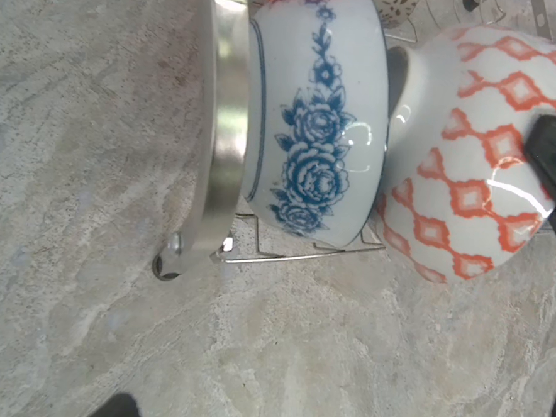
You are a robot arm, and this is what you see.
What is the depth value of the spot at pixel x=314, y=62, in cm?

~15.0 cm

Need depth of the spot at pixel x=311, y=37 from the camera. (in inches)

~6.0 in

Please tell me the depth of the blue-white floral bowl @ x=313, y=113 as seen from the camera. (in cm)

~15.0 cm

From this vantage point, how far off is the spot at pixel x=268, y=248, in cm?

~28.8 cm

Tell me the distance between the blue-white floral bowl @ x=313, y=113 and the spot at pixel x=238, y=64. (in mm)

~32 mm

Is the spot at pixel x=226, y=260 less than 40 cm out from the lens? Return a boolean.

true

